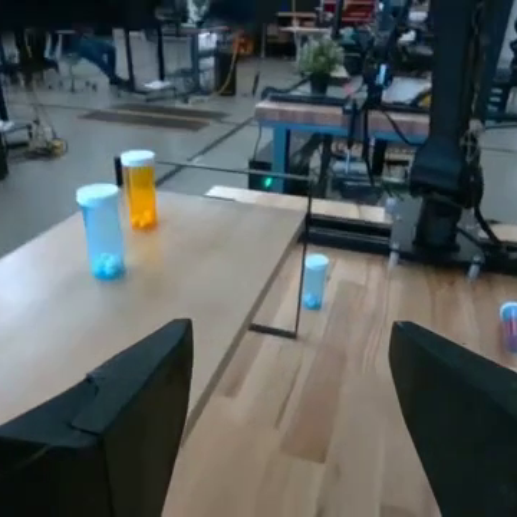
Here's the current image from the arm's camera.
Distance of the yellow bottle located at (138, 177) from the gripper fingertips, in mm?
300

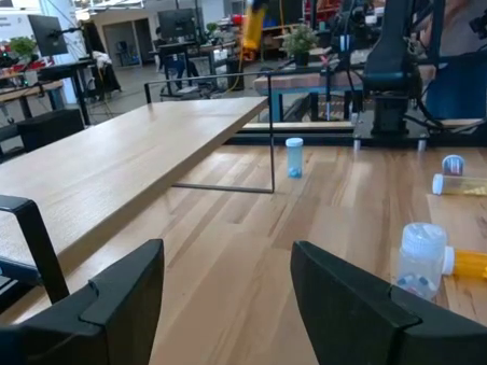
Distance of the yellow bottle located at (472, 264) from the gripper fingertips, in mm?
317

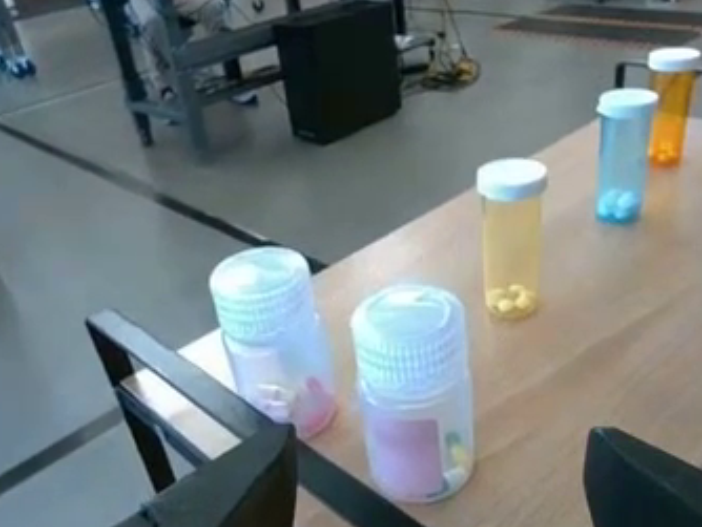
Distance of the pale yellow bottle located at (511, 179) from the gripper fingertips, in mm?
176

